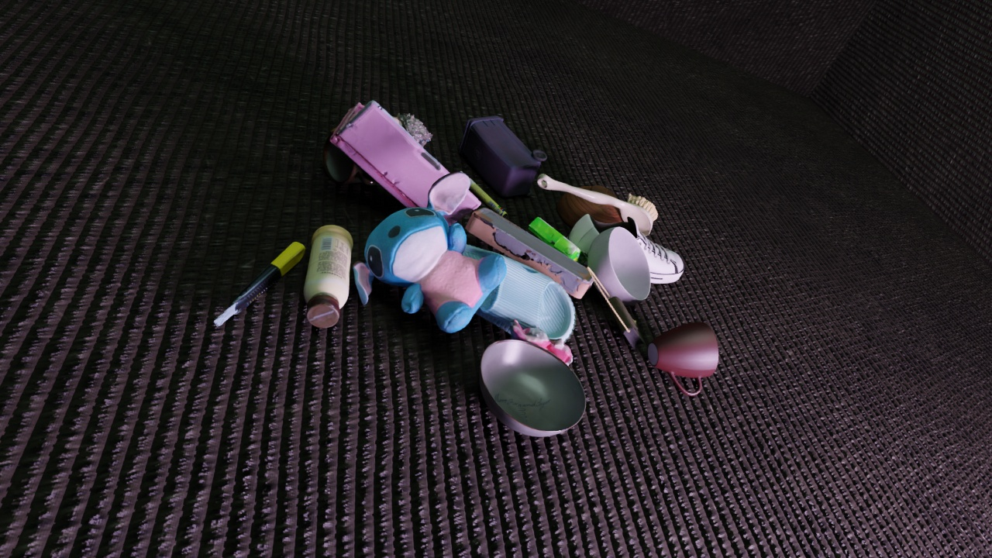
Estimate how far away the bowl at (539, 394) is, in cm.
90.4
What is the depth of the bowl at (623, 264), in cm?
121.8
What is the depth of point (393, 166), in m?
1.057
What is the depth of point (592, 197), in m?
1.285
